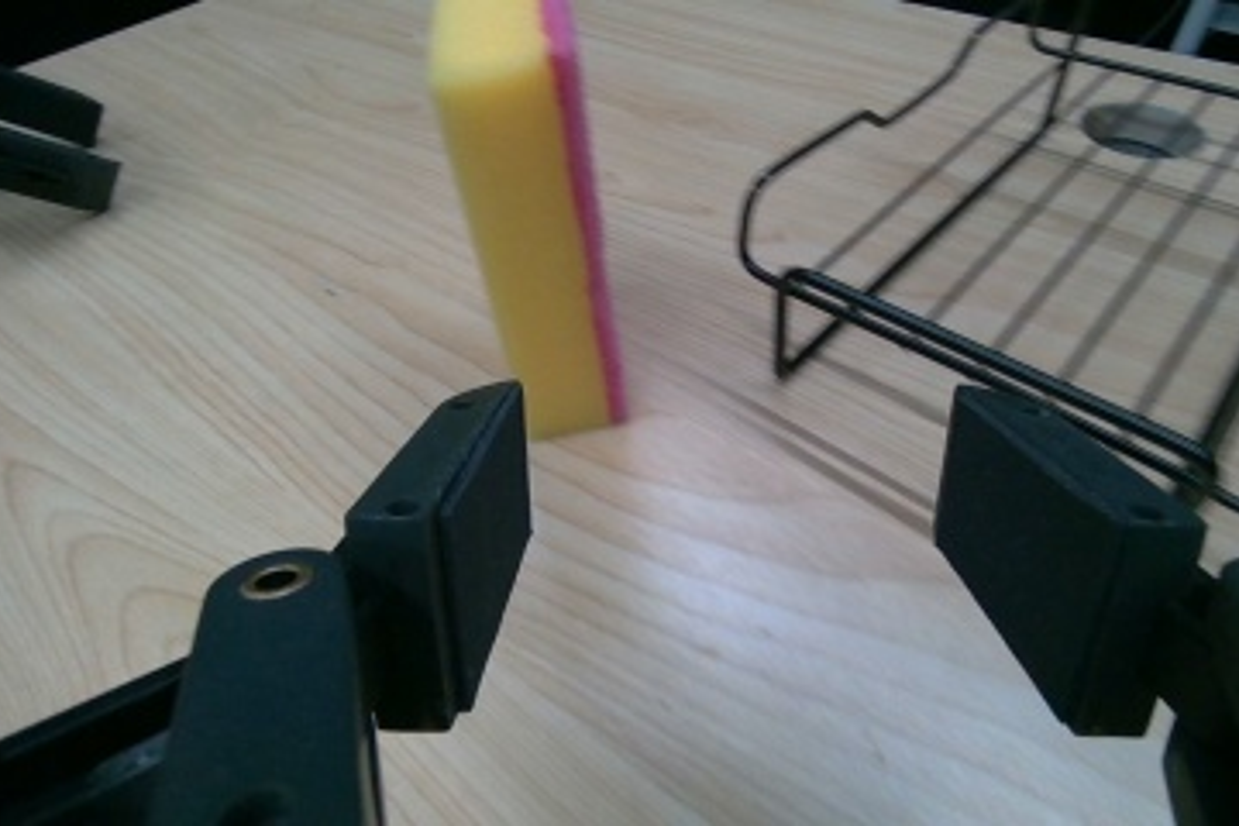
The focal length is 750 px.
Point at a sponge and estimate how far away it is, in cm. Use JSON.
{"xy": [504, 49], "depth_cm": 14.3}
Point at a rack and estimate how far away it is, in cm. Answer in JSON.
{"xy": [1175, 197], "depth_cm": 28.6}
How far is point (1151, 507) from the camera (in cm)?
7.1
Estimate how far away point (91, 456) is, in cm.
22.6
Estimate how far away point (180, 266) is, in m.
0.291
